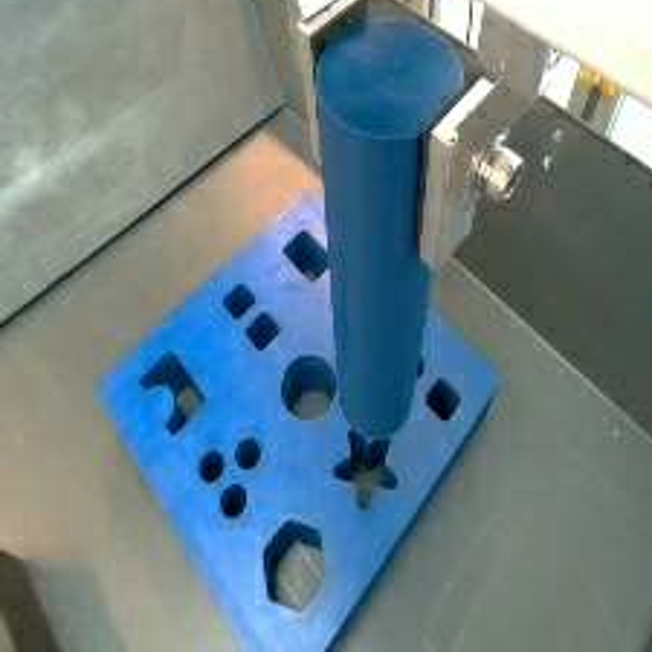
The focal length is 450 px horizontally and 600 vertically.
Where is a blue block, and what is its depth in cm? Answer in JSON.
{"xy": [204, 407], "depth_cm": 34.7}
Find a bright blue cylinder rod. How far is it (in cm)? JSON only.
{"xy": [383, 85], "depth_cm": 11.7}
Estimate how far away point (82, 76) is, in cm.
45.8
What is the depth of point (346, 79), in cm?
11.9
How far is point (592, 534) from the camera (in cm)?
35.7
